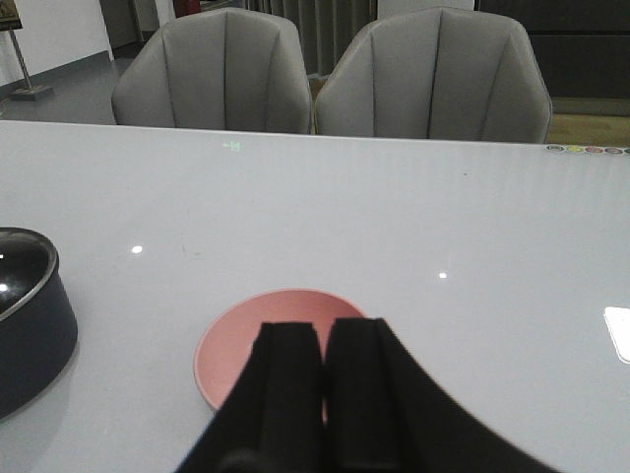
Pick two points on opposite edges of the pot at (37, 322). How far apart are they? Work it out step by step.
Physical size ≈ 14.4 cm
Edges: (38, 234), (38, 392)
Size in the image = 392 - 234 = 158 px
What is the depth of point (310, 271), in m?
0.531
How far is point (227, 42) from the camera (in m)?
1.171
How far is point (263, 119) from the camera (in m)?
1.165
